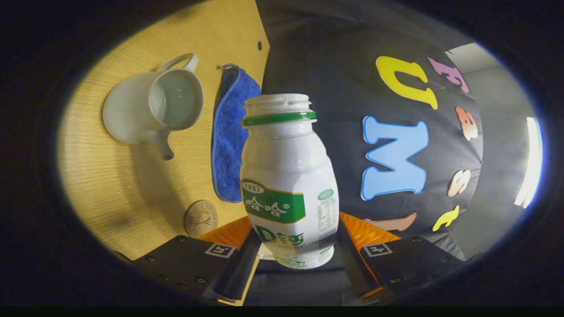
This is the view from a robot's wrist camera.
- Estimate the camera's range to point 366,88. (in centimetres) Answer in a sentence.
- Looking through the camera, point 366,88 is about 43.2 cm away.
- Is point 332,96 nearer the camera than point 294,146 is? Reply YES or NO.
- NO
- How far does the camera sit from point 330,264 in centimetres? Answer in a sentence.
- Looking through the camera, point 330,264 is about 51.0 cm away.
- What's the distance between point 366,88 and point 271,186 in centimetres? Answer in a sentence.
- The vector from point 366,88 to point 271,186 has a length of 56.8 cm.
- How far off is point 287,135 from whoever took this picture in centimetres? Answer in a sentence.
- Point 287,135 has a depth from the camera of 7.4 cm.
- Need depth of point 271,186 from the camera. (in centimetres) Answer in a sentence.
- Point 271,186 lies at roughly 7.4 cm from the camera.
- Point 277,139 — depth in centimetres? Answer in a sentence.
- The camera is separated from point 277,139 by 7.4 cm.
